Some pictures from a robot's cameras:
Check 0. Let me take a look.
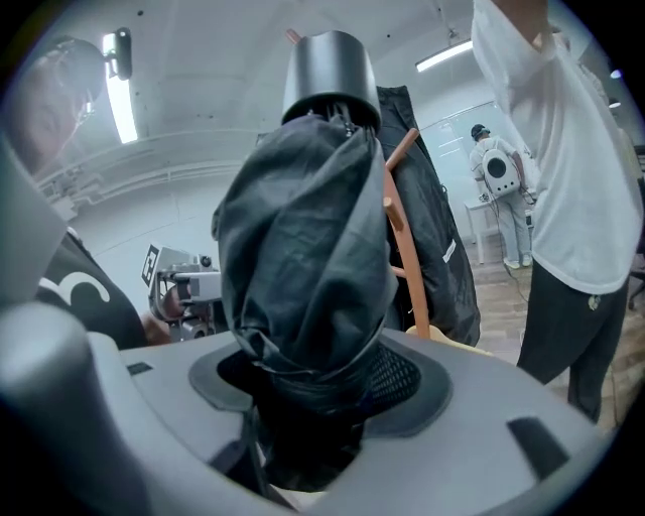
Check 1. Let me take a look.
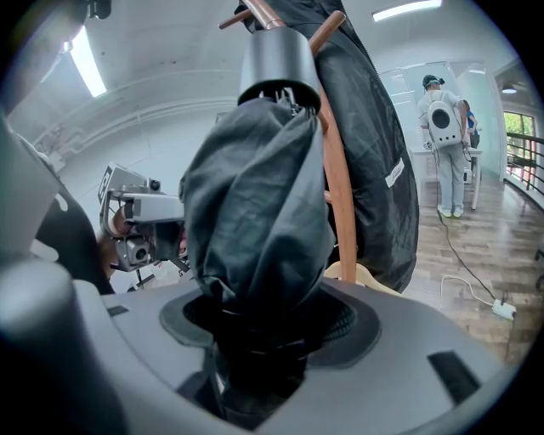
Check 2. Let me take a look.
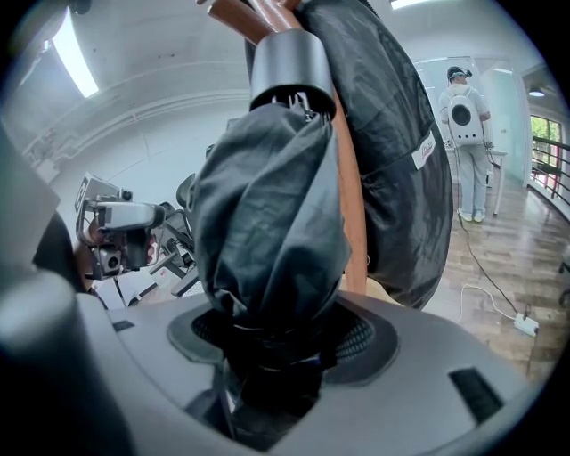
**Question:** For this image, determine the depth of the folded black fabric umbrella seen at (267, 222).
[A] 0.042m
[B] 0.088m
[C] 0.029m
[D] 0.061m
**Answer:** [D]

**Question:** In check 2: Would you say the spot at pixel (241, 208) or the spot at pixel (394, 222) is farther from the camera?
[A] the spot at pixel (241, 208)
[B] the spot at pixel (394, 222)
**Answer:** [B]

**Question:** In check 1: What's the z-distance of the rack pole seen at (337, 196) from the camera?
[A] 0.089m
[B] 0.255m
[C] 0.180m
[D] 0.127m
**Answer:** [C]

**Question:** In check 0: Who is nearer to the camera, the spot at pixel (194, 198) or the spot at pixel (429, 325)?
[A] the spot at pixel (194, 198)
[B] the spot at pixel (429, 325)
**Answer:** [B]

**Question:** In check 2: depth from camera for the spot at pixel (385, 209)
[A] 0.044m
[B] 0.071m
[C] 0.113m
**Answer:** [C]

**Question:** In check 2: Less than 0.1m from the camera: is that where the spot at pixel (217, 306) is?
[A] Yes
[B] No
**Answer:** [A]

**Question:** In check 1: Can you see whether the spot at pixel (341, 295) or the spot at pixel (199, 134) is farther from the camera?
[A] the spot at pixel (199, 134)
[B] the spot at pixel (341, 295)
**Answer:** [A]

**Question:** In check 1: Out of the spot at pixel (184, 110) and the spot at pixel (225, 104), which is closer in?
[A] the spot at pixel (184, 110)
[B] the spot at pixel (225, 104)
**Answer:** [A]

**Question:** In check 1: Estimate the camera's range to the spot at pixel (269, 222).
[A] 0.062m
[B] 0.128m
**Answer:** [A]

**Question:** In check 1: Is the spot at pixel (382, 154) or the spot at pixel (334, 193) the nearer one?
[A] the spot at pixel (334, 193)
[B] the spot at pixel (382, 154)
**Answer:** [B]

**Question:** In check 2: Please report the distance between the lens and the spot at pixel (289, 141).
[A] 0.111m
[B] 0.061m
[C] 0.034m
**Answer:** [B]

